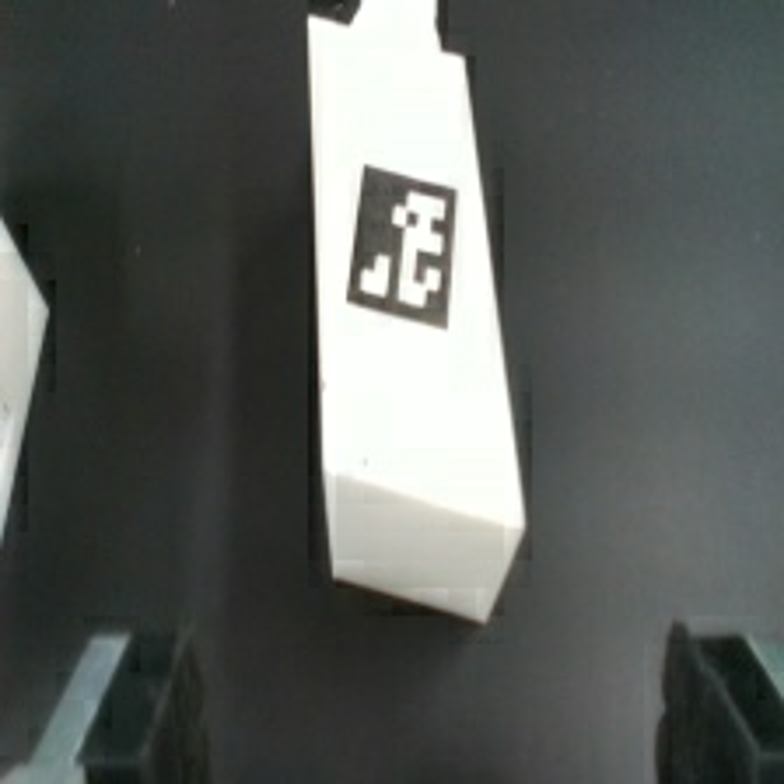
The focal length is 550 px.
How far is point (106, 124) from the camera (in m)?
0.156
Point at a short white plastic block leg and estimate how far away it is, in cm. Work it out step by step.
Position in the image: (421, 491)
Edge pixels: (320, 321), (494, 305)
Size in pixels = √((494 − 320)² + (321 − 305)²) = 175 px
Physical size ≈ 3.3 cm
Distance = focal length × physical size ÷ size in pixels = 550 × 3.3 ÷ 175 = 10.4 cm
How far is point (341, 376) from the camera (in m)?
0.100
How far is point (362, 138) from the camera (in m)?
0.117
